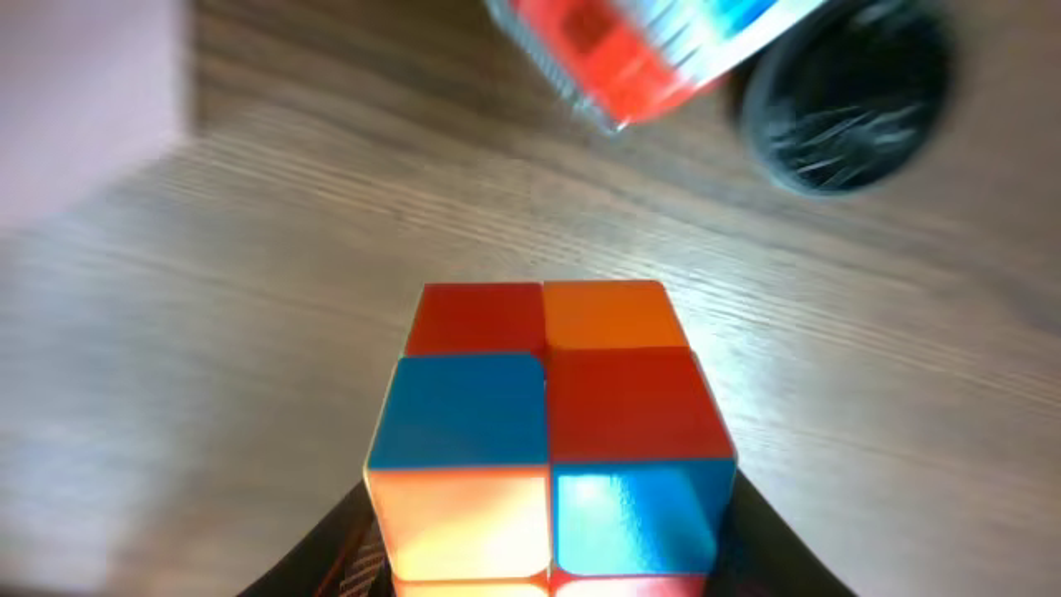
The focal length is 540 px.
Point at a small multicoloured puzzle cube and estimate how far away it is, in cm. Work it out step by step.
Position in the image: (551, 466)
Endpoints: (375, 438), (728, 438)
Apparent size = 728 - 375 = 353 px
Physical size ≈ 4.7 cm
Depth = focal length · physical size / apparent size = 540 · 4.7 / 353 = 7.2 cm
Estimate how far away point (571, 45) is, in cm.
10.6
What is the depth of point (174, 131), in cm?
16.3
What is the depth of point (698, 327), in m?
0.199
